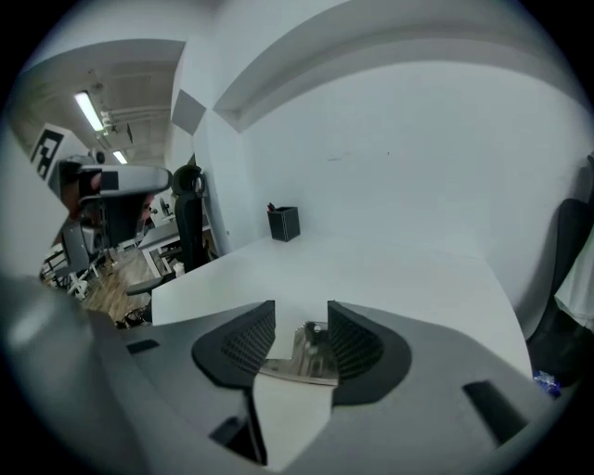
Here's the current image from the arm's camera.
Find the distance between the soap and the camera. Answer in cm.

I'd need a view that shows the soap, and this one doesn't.

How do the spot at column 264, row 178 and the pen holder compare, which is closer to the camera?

The pen holder

